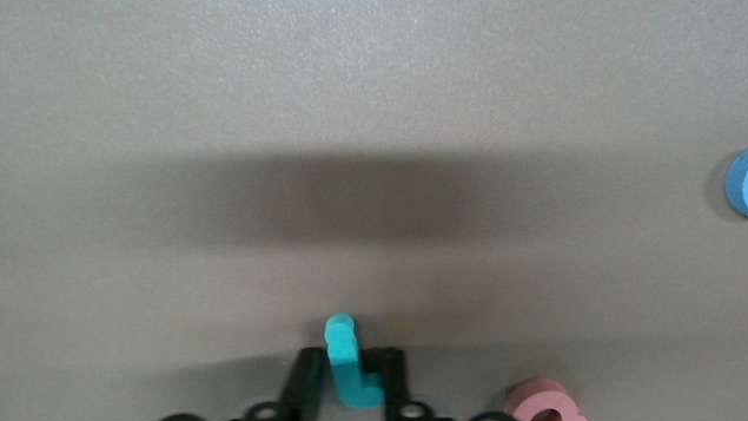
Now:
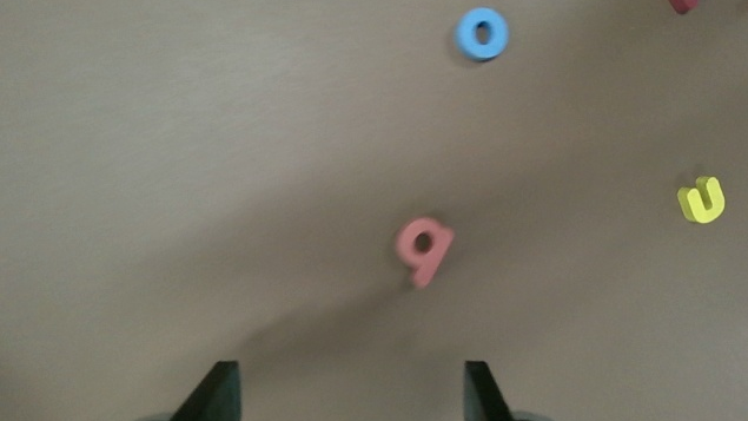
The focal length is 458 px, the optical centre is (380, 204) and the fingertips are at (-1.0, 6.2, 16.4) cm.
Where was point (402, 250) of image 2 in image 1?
[517, 416]
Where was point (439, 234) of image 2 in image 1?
[570, 420]
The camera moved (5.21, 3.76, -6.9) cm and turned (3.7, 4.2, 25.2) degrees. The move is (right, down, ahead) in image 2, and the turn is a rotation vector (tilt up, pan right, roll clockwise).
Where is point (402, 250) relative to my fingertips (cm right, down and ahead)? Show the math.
In image 1: (517, 416)
Lens distortion: small
Corrected for the turn = (517, 416) rotated by (-3.7, -4.2, -25.2) degrees = (568, 373)
Disparity in x = 568 - 402 = 166 px
Pixels from centre = 568 - 380 = 188 px
Depth = (focal length * move right - pixels from centre * move ahead) / disparity = (458 * 5.21 - 188 * (-6.9)) / 166 = (2386.18 - (-1297.2)) / 166 = 3683.38 / 166 = 22.2 cm
Right of the camera = (x - centre x) * depth / focal length = (402 - 380) * 22.2 / 458 = 1.1 cm
Down from the camera = (y - centre y) * depth / focal length = (250 - 204) * 22.2 / 458 = 2.2 cm
Offset = (right, down, depth) - fingertips = (1.1, 2.2, 22.2) - (-1.0, 6.2, 16.4) = (2.1, -4.0, 5.8) cm
Between the fingers? no
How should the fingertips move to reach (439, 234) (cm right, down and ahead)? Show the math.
In image 1: (570, 420)
Lens distortion: small
Corrected for the turn = (570, 420) rotated by (-3.7, -4.2, -25.2) degrees = (616, 353)
Disparity in x = 616 - 439 = 177 px
Pixels from centre = 616 - 380 = 236 px
Depth = (focal length * move right - pixels from centre * move ahead) / disparity = (458 * 5.21 - 236 * (-6.9)) / 177 = (2386.18 - (-1628.4)) / 177 = 4014.58 / 177 = 22.7 cm
Right of the camera = (x - centre x) * depth / focal length = (439 - 380) * 22.7 / 458 = 2.9 cm
Down from the camera = (y - centre y) * depth / focal length = (234 - 204) * 22.7 / 458 = 1.5 cm
Offset = (right, down, depth) - fingertips = (2.9, 1.5, 22.7) - (-1.0, 6.2, 16.4) = (3.9, -4.7, 6.3) cm
Between the fingers? no
